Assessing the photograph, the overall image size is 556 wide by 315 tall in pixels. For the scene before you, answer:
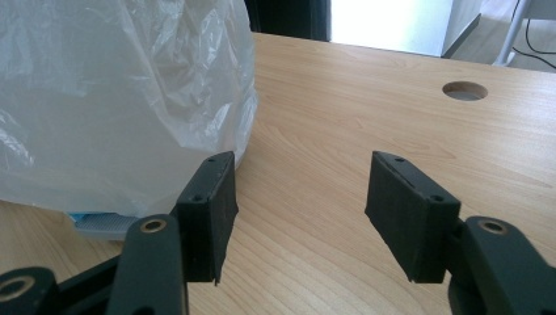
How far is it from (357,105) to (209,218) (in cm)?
33.0

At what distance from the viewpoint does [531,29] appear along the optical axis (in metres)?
1.79

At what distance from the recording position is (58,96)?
0.444ft

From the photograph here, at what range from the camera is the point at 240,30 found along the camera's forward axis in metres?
0.24

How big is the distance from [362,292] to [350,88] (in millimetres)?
285

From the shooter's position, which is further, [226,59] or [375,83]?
[375,83]

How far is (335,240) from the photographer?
0.23m

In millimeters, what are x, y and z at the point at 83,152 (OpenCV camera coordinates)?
(-110, -2, 160)

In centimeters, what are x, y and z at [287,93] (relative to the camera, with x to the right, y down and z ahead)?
(1.5, -9.3, 42.0)

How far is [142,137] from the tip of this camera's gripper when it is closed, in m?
0.10

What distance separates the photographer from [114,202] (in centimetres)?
21.1

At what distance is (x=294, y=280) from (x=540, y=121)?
30.4cm

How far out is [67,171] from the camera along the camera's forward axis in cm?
17.0

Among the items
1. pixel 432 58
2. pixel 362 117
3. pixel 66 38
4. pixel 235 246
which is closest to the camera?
pixel 66 38

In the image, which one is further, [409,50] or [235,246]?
[409,50]

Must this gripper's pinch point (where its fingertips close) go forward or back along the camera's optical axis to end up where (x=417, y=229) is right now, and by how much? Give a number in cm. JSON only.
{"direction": "back", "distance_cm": 3.8}

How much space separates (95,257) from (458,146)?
359 millimetres

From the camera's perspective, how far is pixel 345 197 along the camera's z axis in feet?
0.85

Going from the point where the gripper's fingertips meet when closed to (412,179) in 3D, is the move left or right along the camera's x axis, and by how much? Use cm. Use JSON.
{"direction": "right", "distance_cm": 3.0}

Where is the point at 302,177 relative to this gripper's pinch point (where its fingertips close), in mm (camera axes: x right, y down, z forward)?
(16, 14, 173)

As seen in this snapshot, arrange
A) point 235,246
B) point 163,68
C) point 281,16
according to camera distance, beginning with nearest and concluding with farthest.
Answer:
1. point 163,68
2. point 235,246
3. point 281,16

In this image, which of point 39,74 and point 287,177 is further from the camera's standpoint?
point 287,177

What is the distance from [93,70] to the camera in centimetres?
13.5

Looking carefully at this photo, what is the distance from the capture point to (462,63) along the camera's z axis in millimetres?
411

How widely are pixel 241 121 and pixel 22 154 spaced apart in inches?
5.87

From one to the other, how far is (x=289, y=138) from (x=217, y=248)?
26.6 centimetres

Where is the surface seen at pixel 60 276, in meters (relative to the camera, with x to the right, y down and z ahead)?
(-0.185, 0.102, 0.241)
